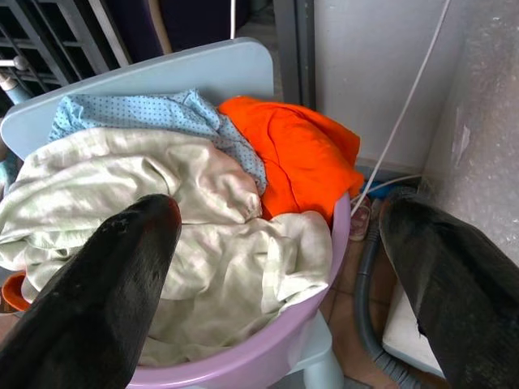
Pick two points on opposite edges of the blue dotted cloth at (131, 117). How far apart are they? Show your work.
True size ≈ 23.0 cm
Edge pixels: (61, 100), (251, 147)
Apparent size = √((251 − 61)² + (147 − 100)²) = 196 px
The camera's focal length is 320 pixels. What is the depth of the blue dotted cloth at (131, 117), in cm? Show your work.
Depth = focal length × true size ÷ apparent size = 320 × 23.0 ÷ 196 = 37.6 cm
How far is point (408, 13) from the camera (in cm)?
69.4
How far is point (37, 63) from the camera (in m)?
1.15
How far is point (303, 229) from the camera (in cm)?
28.7
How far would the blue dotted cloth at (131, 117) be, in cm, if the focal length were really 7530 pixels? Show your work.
Depth = focal length × true size ÷ apparent size = 7530 × 23.0 ÷ 196 = 883.6 cm
